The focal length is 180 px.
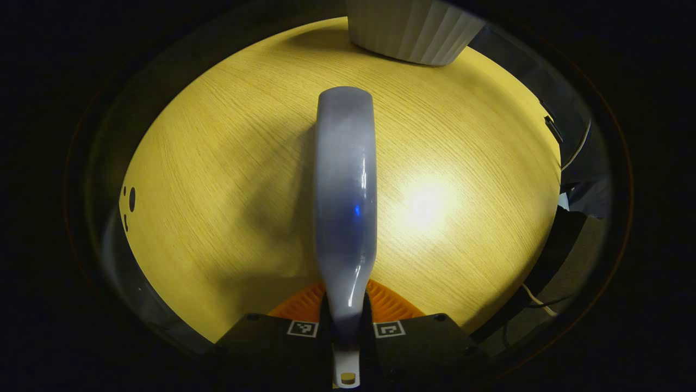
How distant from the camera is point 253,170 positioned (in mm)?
149

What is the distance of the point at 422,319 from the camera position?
0.066 meters

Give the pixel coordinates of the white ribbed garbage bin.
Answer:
(413,27)

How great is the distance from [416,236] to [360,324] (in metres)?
0.103

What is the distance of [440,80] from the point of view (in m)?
0.157

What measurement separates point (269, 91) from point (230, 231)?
0.601ft

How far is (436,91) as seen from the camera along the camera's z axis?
0.514 ft

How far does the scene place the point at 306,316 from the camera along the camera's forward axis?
0.258 feet

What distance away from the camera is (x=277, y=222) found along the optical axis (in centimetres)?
14.9

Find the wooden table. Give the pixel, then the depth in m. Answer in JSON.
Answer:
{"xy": [217, 179], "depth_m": 0.148}

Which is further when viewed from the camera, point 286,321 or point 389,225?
point 389,225

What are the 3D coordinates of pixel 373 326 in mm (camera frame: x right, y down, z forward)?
(13, 75, 66)

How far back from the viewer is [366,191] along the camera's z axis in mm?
95

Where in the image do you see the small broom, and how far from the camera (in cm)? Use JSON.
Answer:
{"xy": [346, 185], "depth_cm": 9.3}

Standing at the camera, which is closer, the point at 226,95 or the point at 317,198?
the point at 317,198

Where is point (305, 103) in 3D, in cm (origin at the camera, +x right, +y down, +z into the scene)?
(-4.4, -11.3, 15.3)

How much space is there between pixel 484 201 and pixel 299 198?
0.200 m

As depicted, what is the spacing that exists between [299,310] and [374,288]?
2.36 inches

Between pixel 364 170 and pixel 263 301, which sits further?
pixel 263 301

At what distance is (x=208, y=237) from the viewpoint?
0.479ft
